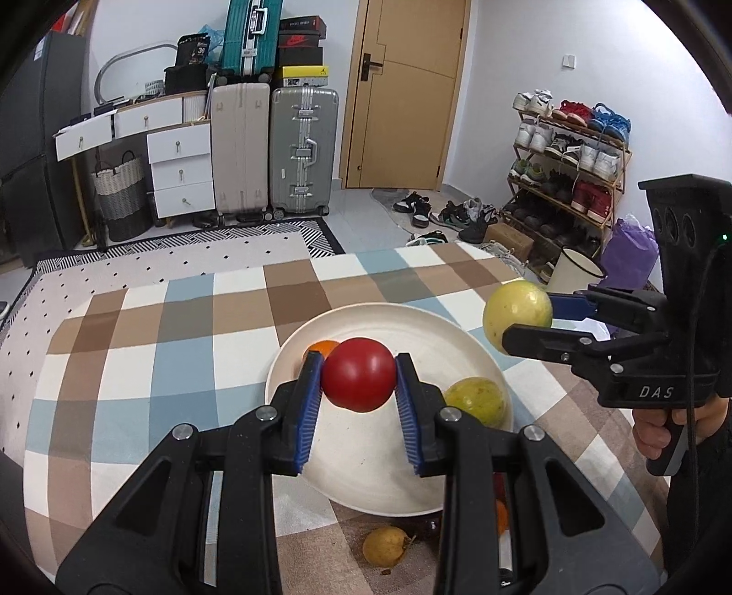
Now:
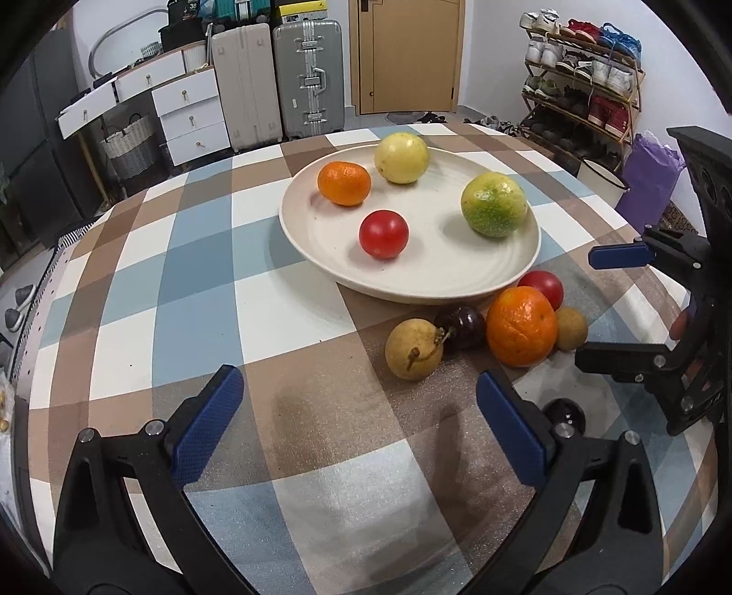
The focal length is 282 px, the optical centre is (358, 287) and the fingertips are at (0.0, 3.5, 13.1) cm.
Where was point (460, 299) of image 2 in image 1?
[427, 514]
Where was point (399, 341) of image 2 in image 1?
[374, 548]
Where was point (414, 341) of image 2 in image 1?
[386, 550]
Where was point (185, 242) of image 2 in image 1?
[168, 393]
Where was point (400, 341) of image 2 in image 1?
[375, 548]
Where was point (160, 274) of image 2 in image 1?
[147, 428]
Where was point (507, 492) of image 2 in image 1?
out of view
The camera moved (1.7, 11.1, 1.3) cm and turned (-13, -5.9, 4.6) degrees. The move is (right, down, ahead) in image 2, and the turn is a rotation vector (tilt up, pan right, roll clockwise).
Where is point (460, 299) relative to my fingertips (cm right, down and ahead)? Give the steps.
Match in image 1: (427, 514)
Lens distortion: too large to triangulate
Depth ≈ 16.6 cm
Right of the camera ≈ 6.3 cm
Down from the camera ≈ 0.7 cm
Offset = (right, down, depth) − fingertips = (6.3, 0.7, 16.6) − (0.0, 3.5, 13.1) = (6.3, -2.8, 3.5) cm
Would closing now pinch that exact spot? no
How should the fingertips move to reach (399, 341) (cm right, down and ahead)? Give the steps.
Match in image 1: (374, 548)
Lens distortion: too large to triangulate
Depth ≈ 14.9 cm
Right of the camera = (x − centre x) × depth ÷ focal length = (399 − 358) × 14.9 ÷ 282 = 2.2 cm
Down from the camera = (y − centre y) × depth ÷ focal length = (341 − 287) × 14.9 ÷ 282 = 2.9 cm
Offset = (right, down, depth) − fingertips = (2.2, 2.9, 14.9) − (0.0, 3.5, 13.1) = (2.2, -0.6, 1.8) cm
Would closing now pinch that exact spot? no
